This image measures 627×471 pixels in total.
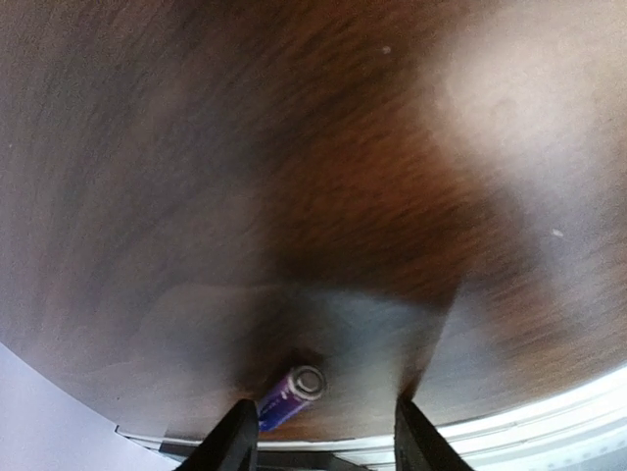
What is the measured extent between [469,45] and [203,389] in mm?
131

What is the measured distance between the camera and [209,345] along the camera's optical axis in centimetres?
8.7

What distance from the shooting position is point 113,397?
0.180m

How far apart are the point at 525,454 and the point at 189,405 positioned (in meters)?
0.166

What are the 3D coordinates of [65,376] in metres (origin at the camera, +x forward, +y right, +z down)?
(0.194, -0.205, 0.104)

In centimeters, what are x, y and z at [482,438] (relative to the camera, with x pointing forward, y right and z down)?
(10.5, 6.4, 7.6)

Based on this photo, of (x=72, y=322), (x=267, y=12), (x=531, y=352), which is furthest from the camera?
(x=72, y=322)

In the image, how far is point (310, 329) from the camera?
7.1cm

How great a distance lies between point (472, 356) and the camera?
0.069 m

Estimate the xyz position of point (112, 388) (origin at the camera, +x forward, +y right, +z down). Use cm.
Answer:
(16.0, -12.7, 8.6)

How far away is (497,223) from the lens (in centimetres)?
4.5

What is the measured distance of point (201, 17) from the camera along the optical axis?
0.107ft

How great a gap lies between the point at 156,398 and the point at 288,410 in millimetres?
102

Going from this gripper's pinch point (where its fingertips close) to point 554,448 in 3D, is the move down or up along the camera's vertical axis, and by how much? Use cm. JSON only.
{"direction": "down", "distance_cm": 4.7}

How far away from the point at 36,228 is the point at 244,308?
6.5 cm

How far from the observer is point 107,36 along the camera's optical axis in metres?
0.034

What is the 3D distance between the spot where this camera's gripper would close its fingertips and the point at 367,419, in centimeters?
2.1

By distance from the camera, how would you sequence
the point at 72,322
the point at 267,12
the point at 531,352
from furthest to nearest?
1. the point at 72,322
2. the point at 531,352
3. the point at 267,12

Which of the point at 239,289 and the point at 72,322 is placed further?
the point at 72,322

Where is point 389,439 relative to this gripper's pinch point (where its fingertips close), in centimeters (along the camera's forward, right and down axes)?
(2.2, 2.6, 2.4)

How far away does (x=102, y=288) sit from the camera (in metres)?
0.080

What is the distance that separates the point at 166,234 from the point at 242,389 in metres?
0.069

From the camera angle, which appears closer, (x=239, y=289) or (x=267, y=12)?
(x=267, y=12)

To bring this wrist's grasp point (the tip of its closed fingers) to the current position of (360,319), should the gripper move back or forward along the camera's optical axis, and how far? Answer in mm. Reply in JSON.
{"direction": "back", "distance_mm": 27}

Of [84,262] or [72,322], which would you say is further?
[72,322]

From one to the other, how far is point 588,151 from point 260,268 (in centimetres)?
5.8

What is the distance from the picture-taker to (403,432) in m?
0.081
